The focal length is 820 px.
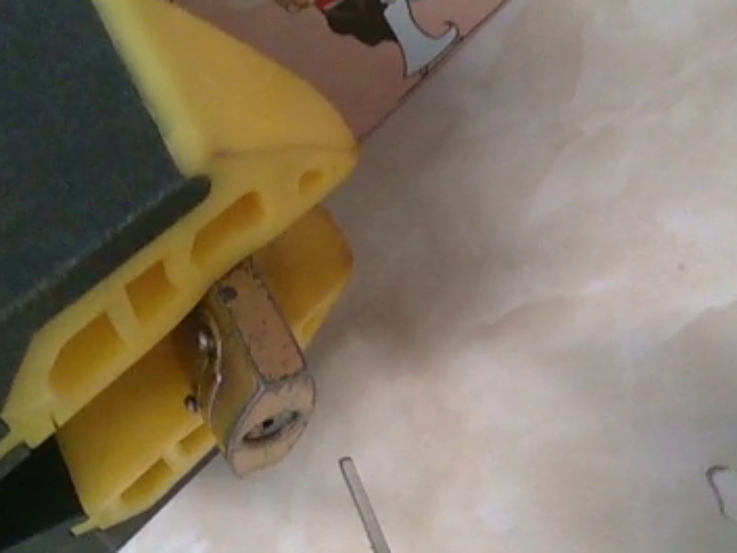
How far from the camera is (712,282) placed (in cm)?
11.7

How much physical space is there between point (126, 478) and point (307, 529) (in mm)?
51

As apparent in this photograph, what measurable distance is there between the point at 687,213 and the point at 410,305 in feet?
0.19

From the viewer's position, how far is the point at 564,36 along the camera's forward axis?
0.495ft

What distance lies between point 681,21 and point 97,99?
3.60 inches

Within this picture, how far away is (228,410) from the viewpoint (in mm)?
112

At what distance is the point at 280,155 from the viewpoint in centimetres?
10.7

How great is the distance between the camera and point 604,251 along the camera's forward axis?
13.2 cm

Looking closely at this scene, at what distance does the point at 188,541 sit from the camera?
0.632 ft

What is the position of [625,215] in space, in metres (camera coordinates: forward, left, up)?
(0.131, -0.041, 0.010)

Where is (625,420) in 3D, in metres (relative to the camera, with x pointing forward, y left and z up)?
(0.121, -0.039, -0.022)

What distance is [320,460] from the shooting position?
16.7 centimetres

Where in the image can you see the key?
[374, 535]

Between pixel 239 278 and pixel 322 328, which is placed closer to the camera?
pixel 239 278

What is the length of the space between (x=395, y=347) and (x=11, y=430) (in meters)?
0.08

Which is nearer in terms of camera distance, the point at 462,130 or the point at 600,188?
the point at 600,188

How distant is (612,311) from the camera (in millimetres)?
128

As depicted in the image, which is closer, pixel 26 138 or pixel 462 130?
pixel 26 138
